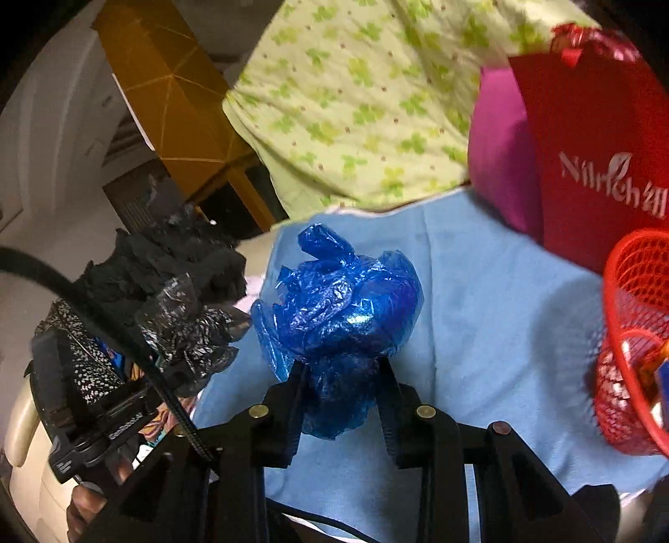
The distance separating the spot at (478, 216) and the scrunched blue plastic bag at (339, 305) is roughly 564 mm.
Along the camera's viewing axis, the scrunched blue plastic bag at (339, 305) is 98 mm out.
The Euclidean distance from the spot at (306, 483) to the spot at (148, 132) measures 1556 mm.
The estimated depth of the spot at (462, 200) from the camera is 616 mm.
